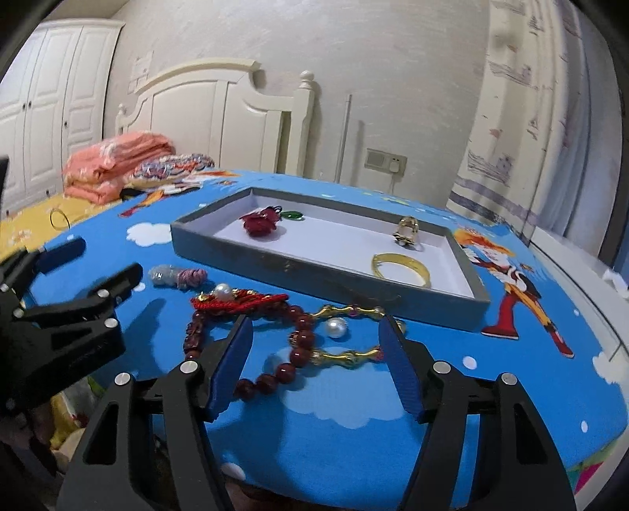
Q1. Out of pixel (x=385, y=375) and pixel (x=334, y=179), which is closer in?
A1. pixel (x=385, y=375)

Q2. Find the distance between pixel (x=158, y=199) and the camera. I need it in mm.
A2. roughly 359 mm

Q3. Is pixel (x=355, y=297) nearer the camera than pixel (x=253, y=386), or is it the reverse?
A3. pixel (x=253, y=386)

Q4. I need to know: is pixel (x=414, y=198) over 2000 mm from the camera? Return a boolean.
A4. false

